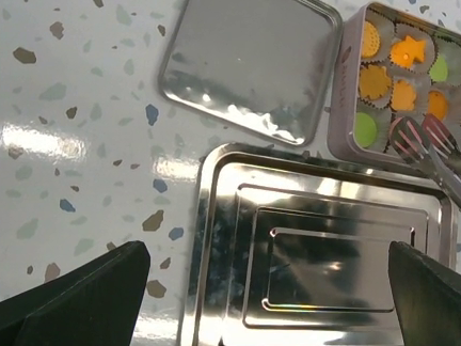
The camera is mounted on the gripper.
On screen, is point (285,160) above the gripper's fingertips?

Yes.

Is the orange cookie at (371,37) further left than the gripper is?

No

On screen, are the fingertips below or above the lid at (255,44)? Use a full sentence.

The fingertips appear below the lid at (255,44) in the picture.

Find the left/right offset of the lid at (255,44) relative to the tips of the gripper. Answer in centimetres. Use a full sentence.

Measured left/right from the fingertips, the lid at (255,44) sits 3 centimetres to the left.

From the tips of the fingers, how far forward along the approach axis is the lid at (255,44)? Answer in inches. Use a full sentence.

Counting only the direction the gripper points, the lid at (255,44) is ahead of the jaw tips by 14 inches.

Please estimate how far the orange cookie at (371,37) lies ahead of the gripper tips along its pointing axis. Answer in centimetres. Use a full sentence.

For the fingertips to be even with the orange cookie at (371,37), the arm must advance 40 centimetres.

